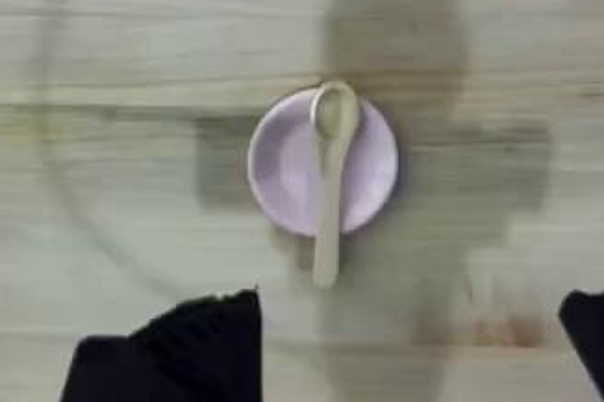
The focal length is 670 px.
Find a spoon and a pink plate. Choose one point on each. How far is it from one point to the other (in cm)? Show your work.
Spoon: at (336, 102), depth ≈ 34.1 cm
Pink plate: at (284, 171), depth ≈ 36.5 cm
Gap across the image ≈ 4.0 cm
Depth gap = 36.5 − 34.1 = 2.4 cm
Distance = √(gap across the image² + depth gap²) = √(4.0² + 2.4²) = 4.7 cm
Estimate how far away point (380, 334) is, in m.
0.399
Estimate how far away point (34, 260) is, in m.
0.392
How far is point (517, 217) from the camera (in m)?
0.373
